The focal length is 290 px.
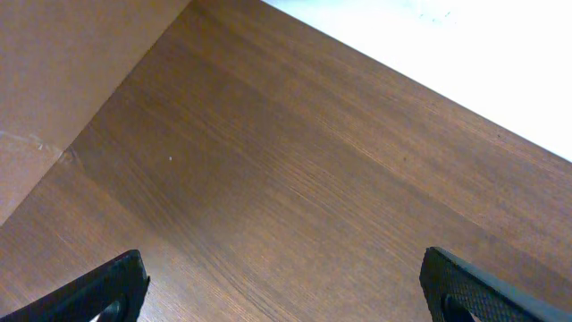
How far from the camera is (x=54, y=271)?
1.455ft

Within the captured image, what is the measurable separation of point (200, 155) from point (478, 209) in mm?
421

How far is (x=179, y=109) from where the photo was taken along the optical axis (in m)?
0.492

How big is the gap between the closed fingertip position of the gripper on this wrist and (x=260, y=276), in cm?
34.5

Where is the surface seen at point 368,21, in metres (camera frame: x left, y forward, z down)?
(-0.117, 0.417, -0.203)

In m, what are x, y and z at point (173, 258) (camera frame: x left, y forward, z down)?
(0.169, 0.431, 0.144)

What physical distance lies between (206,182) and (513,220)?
0.447 meters

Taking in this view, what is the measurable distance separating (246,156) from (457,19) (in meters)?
0.329

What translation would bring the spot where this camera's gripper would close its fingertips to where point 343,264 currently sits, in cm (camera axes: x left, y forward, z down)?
(-8.0, 31.0, 11.0)

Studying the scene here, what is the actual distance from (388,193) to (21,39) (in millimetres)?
525

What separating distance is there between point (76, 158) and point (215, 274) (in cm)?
31.2

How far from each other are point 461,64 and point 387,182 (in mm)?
185

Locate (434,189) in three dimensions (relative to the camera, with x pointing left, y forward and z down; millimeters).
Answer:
(-213, 418, 40)

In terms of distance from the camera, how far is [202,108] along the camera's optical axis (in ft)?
1.600

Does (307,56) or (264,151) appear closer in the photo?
(264,151)

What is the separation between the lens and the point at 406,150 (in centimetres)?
43.6

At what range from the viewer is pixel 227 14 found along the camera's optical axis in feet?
1.739

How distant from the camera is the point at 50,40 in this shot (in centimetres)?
38.7

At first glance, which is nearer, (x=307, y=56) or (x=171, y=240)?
(x=171, y=240)

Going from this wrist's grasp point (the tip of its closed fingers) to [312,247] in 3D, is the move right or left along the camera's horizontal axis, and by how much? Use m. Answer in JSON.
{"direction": "right", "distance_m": 0.037}

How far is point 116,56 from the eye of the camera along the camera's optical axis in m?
0.481

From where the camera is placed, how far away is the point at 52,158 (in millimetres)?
482

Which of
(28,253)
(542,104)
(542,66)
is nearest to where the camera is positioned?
(542,66)

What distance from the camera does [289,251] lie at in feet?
1.368

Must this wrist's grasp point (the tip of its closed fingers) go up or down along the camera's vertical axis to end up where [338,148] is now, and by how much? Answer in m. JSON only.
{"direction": "up", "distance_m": 0.055}

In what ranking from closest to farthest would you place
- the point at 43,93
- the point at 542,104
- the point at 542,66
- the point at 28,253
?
the point at 542,66, the point at 542,104, the point at 43,93, the point at 28,253

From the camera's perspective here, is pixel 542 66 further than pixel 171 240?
No
